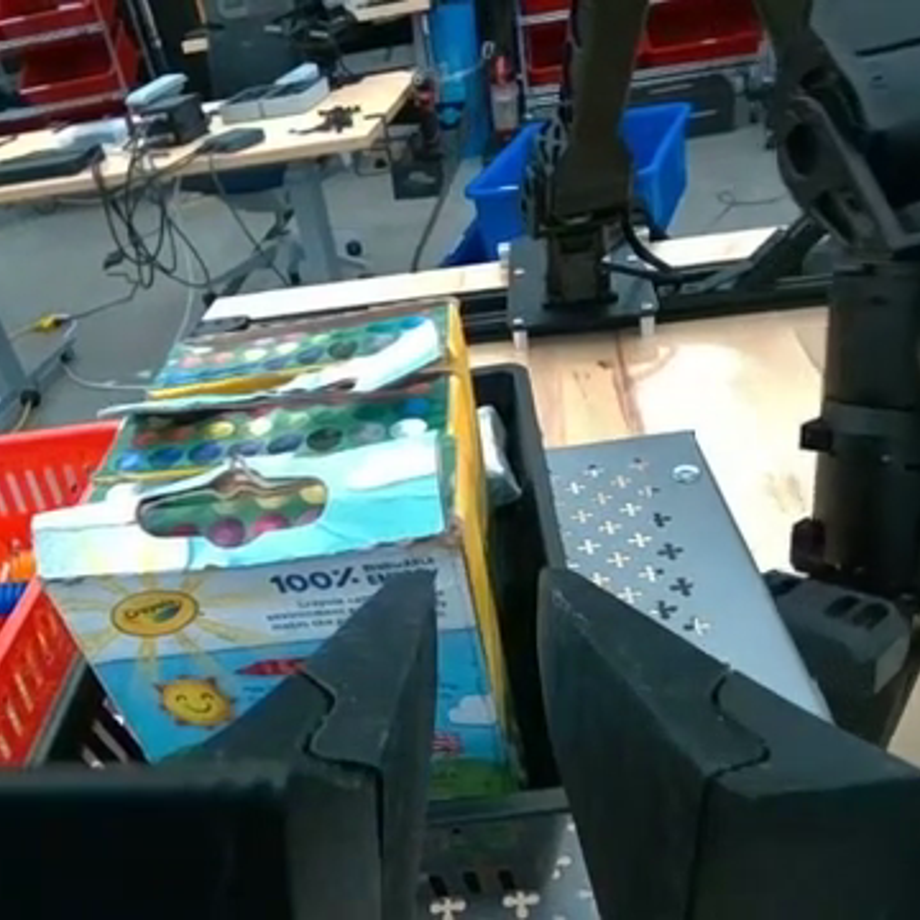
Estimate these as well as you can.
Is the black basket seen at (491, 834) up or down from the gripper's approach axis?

Down.

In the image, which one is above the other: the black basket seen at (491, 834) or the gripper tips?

The gripper tips.

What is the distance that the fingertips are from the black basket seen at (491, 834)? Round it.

6 centimeters.

